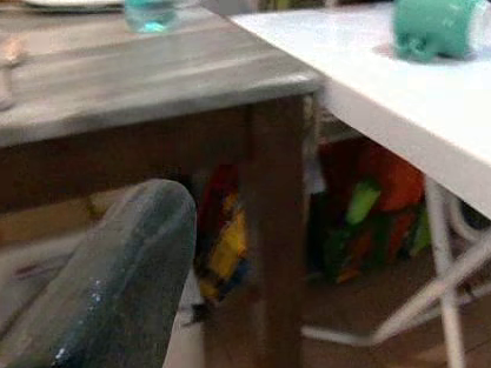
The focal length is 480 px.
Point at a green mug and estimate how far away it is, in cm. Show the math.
Pixel: (439, 15)
Opposite edges: (394, 16), (481, 29)
Span in pixels = √((481 - 394)² + (29 - 16)²) = 88 px
Actual span ≈ 10.0 cm
Depth = focal length × actual span / span in pixels = 480 × 10.0 / 88 = 54.5 cm
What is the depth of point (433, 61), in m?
0.547
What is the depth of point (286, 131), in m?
0.523
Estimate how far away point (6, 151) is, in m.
0.388
